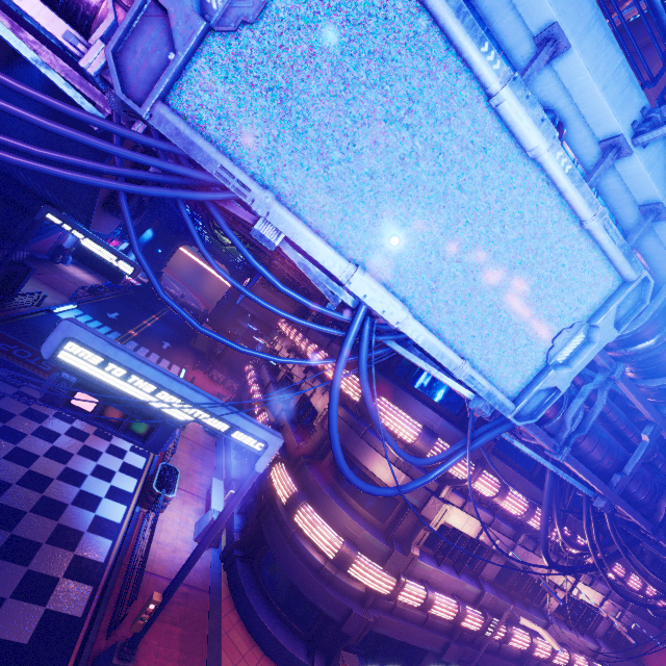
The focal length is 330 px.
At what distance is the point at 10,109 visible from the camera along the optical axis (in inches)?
150

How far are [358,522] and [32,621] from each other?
9068 mm

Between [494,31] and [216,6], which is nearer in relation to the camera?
[216,6]

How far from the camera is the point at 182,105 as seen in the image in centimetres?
344

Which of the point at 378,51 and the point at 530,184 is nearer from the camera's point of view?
the point at 378,51

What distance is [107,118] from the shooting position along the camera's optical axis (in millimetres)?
5359

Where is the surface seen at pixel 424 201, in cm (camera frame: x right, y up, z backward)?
(116, 168, -425)

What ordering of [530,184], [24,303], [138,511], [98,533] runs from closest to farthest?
[530,184]
[98,533]
[138,511]
[24,303]

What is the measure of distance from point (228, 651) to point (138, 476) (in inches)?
323

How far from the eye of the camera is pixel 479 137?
4141mm

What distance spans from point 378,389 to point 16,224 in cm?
2231

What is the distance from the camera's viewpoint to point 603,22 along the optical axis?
4.68m

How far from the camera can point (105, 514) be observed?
12.5 meters

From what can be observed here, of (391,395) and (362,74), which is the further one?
(391,395)

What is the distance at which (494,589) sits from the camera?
14281 mm

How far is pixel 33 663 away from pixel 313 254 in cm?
1155

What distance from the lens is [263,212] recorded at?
12.4 ft

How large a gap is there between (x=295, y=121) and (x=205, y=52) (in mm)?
1038

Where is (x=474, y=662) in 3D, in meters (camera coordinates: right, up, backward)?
(5.32, -12.42, -12.55)

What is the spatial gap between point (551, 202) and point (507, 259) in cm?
94

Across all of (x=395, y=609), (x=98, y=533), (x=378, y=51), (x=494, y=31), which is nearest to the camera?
(x=378, y=51)

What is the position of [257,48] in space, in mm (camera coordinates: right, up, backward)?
(-774, 2920, -3416)

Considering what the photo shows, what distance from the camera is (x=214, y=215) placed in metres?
5.80
